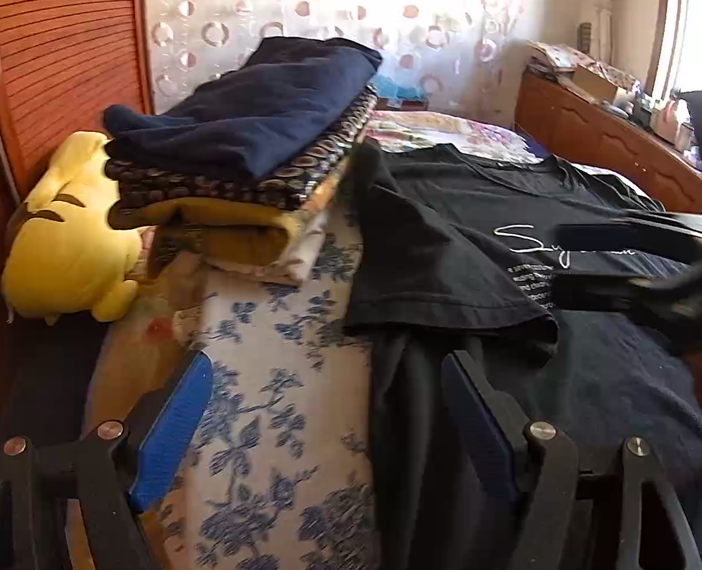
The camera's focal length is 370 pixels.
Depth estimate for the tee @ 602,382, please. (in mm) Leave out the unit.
206

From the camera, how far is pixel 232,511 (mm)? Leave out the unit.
138

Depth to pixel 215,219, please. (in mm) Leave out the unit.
220

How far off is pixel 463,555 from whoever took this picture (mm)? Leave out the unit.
127

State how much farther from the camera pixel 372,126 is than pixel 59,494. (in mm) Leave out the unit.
1180

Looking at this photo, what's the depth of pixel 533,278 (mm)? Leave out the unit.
278

